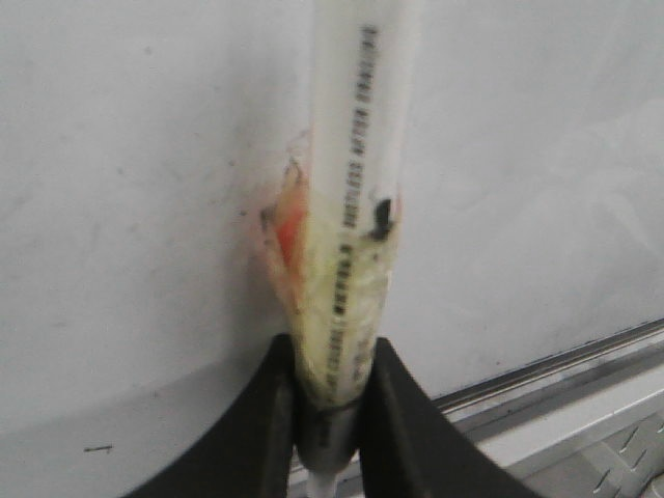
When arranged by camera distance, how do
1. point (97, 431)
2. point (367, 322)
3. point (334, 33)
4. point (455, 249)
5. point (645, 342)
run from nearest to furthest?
1. point (334, 33)
2. point (367, 322)
3. point (97, 431)
4. point (455, 249)
5. point (645, 342)

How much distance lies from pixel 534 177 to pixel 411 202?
4.0cm

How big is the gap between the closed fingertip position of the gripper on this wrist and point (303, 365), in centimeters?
2.4

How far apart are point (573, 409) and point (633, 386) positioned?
4.7 cm

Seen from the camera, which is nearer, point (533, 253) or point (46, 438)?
point (46, 438)

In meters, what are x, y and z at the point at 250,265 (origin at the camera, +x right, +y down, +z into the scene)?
(-0.017, 0.008, 0.108)

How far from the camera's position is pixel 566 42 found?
11.8cm

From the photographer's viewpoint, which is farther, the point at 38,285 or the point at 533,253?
the point at 533,253

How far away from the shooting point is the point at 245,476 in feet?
0.211

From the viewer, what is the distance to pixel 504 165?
0.129 meters

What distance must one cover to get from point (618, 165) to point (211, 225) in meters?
0.121

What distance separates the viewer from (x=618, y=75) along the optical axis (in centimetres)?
13.2

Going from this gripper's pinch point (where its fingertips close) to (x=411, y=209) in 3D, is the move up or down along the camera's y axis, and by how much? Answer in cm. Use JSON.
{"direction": "up", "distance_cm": 3.8}

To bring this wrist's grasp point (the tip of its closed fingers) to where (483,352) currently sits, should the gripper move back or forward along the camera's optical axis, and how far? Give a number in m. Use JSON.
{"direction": "forward", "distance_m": 0.054}

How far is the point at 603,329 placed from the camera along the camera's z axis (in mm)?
204

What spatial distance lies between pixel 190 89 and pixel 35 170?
27 millimetres

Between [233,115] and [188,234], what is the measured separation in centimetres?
2.5

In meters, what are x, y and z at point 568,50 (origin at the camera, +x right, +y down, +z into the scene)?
(0.054, -0.041, 0.119)

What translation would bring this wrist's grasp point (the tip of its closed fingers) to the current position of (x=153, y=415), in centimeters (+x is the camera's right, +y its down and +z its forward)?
(-4.1, 1.0, 0.1)

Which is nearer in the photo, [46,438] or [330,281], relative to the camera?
[330,281]

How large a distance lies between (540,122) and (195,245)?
0.088 m

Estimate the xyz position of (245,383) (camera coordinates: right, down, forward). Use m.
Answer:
(-0.021, 0.038, 0.125)

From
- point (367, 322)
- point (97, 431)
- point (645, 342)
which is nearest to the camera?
point (367, 322)

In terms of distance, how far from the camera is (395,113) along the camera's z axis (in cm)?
7.6

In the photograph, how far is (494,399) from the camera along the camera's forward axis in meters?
0.186

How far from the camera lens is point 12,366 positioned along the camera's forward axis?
9.6 centimetres

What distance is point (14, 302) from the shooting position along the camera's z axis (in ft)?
0.295
